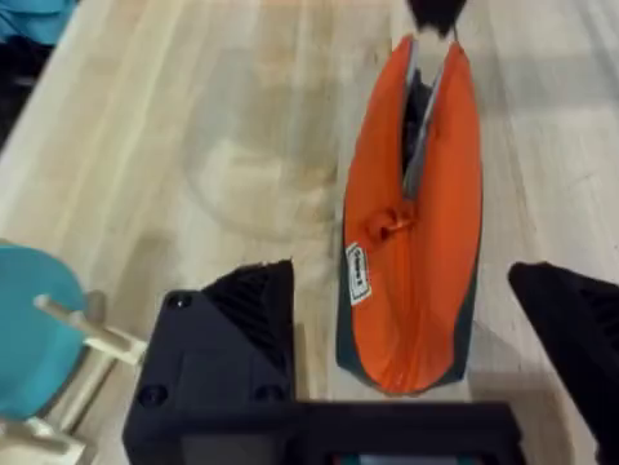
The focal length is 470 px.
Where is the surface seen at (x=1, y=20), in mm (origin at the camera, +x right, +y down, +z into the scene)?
(-1095, -755, 1646)

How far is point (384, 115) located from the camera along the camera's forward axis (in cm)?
26.6

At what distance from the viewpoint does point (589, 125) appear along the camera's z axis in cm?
37.0

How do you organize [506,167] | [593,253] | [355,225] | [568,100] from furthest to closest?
[568,100] > [506,167] > [593,253] > [355,225]

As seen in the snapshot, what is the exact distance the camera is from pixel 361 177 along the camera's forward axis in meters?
0.270

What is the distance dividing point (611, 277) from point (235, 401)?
0.279 meters

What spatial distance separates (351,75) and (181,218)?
20.1 cm

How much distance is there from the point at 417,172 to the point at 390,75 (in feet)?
0.249

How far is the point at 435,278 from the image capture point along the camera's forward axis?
0.245 m

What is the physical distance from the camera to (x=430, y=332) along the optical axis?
240mm

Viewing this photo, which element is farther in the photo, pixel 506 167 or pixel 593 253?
pixel 506 167

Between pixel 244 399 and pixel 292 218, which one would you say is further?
pixel 292 218

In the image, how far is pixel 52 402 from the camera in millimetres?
298

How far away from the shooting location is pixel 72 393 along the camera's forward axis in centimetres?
30.0

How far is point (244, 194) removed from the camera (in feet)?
1.224

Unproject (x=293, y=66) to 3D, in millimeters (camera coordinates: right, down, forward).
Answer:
(-15, -157, 445)

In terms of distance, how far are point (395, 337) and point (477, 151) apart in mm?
125

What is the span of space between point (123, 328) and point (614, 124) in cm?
39.6

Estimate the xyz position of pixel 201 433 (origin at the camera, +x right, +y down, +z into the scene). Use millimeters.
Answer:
(-27, 50, 117)

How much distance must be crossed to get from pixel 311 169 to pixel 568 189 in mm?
188

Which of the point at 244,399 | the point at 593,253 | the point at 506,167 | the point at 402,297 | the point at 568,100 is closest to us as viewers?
the point at 244,399

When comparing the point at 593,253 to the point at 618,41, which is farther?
the point at 618,41

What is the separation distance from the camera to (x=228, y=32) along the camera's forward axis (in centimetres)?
48.4
